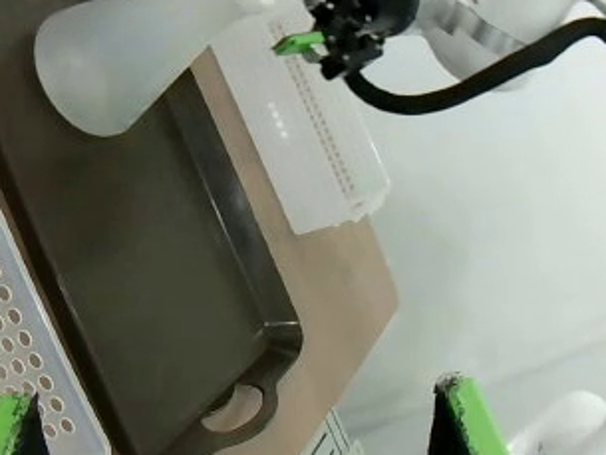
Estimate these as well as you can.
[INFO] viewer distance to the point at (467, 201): 171.2 cm
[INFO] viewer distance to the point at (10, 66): 46.4 cm
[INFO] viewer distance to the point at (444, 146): 167.7 cm
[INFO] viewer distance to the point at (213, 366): 56.2 cm
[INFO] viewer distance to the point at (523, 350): 180.2 cm
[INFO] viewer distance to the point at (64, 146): 49.1 cm
